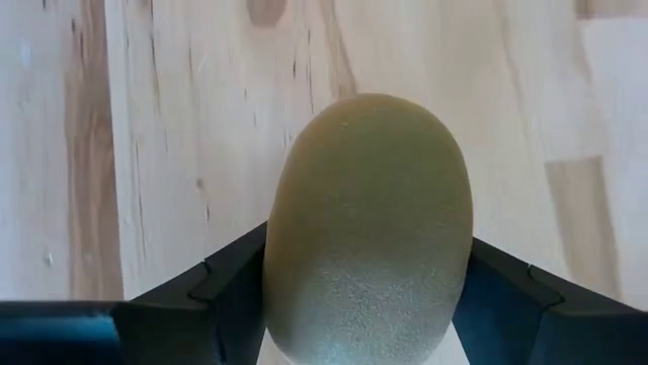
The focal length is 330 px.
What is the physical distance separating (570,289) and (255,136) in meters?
0.112

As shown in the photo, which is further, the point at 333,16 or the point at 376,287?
the point at 333,16

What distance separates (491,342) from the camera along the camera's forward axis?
0.076 metres

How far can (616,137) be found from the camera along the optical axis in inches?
6.27

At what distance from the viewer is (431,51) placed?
0.498 feet

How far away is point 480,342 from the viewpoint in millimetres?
80

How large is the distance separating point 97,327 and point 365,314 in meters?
0.051

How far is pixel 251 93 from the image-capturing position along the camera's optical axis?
136 millimetres

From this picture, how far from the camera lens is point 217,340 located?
0.062 m

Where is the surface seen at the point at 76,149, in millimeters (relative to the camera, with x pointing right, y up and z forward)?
(-95, 13, 123)

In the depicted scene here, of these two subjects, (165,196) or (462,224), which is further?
(165,196)

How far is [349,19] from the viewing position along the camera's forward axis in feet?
0.486

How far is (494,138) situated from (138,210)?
6.05 inches

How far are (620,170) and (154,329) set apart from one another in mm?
202

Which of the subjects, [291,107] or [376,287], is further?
[291,107]

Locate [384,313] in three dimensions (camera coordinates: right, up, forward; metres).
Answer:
(0.013, -0.028, 0.071)

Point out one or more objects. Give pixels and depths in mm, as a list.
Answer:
- brown kiwi [367, 228]: 70 mm

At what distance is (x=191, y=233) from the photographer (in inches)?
4.90
